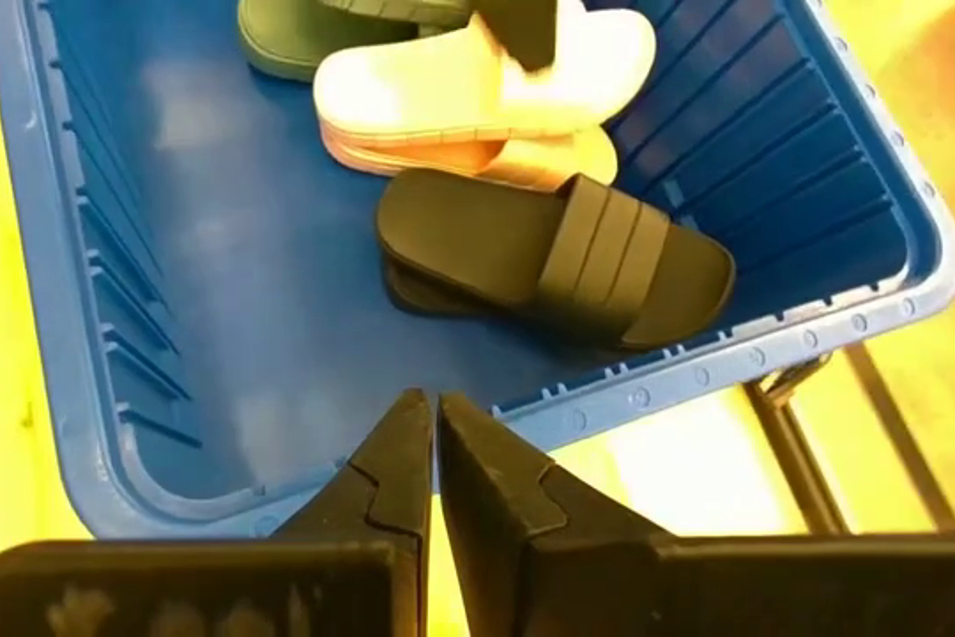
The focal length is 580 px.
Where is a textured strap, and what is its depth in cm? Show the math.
Pixel: (596, 276)
Edges: (579, 332), (621, 193)
Span in the image = √((621 − 579)² + (332 − 193)²) = 145 px
Actual span ≈ 9.0 cm
Depth = focal length × actual span / span in the image = 580 × 9.0 / 145 = 36.0 cm
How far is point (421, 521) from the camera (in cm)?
6.5
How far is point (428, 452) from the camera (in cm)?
8.1
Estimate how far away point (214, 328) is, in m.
0.415
